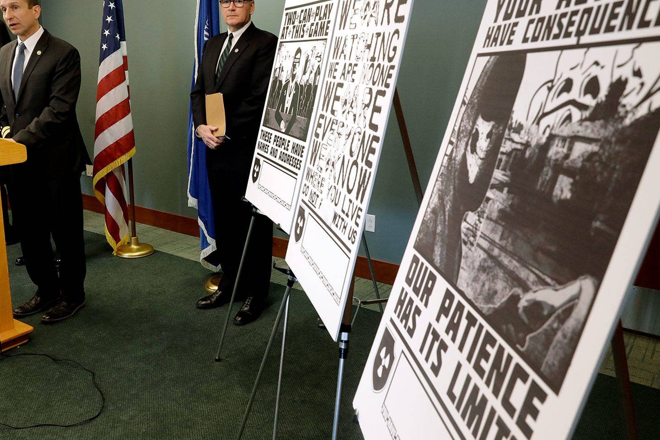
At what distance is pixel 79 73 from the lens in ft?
8.84

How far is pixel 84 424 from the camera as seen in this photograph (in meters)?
2.03

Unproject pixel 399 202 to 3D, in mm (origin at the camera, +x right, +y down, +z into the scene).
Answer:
(402, -103, 3355)

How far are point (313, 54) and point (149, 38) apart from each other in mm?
2831

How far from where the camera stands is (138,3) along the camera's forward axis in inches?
165

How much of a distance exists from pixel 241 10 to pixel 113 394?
1.83 metres

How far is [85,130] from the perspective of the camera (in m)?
4.81

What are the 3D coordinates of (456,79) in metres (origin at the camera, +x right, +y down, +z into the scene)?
(0.67, -0.75, 3.03)

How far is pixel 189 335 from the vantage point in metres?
2.75

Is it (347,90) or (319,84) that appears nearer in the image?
(347,90)

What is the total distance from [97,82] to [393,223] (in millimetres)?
2473

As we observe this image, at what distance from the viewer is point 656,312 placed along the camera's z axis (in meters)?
2.93

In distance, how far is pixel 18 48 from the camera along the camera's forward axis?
2.63 metres

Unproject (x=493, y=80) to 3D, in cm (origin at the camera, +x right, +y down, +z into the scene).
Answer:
(23, -19, 80)

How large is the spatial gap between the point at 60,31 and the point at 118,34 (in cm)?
149

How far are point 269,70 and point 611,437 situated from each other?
2.07m

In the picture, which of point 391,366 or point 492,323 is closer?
point 492,323

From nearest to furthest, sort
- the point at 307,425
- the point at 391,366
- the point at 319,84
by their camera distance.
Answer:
1. the point at 391,366
2. the point at 319,84
3. the point at 307,425

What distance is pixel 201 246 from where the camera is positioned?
365cm

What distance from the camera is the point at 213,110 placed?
8.61 feet

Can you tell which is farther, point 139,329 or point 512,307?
point 139,329

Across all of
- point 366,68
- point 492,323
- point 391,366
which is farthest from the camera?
point 366,68

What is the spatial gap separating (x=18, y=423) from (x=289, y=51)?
1688mm
